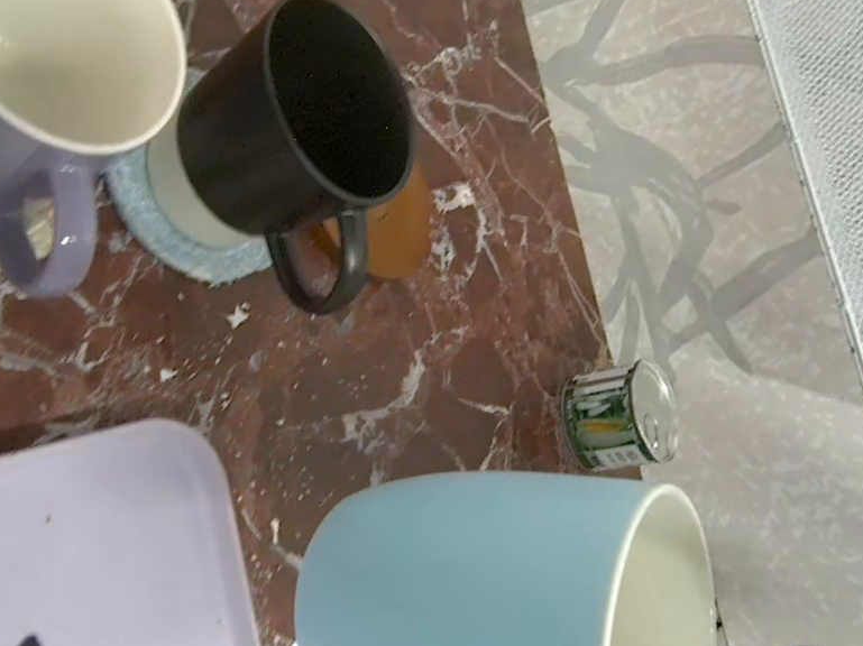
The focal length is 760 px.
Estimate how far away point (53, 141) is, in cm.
23.2
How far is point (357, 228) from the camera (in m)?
0.324
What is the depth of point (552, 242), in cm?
66.0
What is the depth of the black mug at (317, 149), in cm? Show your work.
Physical span: about 10.3 cm
Edges: (233, 228), (399, 74)
Apparent span = sqrt((399 - 233)^2 + (228 - 74)^2) = 226 px
Depth = focal length * physical span / apparent span = 760 * 10.3 / 226 = 34.6 cm
